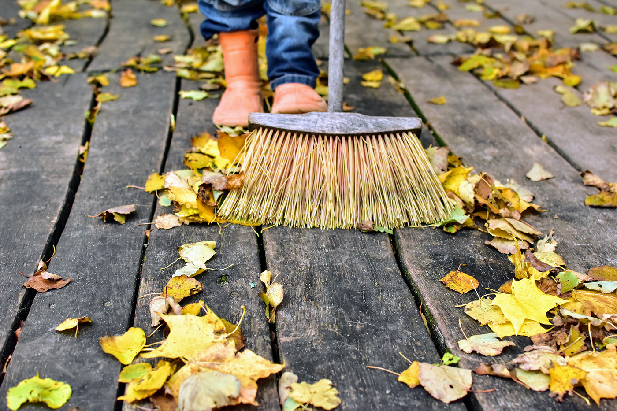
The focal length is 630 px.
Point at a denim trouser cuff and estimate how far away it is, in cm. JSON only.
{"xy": [294, 79], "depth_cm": 114.7}
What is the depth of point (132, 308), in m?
0.796
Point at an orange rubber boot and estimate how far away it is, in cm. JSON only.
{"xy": [239, 79], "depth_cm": 116.7}
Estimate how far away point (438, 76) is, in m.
1.395
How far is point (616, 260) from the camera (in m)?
0.876
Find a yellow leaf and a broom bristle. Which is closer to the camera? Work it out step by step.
Yellow leaf: pixel (228, 365), depth ≈ 71.2 cm
Broom bristle: pixel (335, 181), depth ≈ 93.1 cm
Comparison: 71.2 < 93.1
Answer: yellow leaf
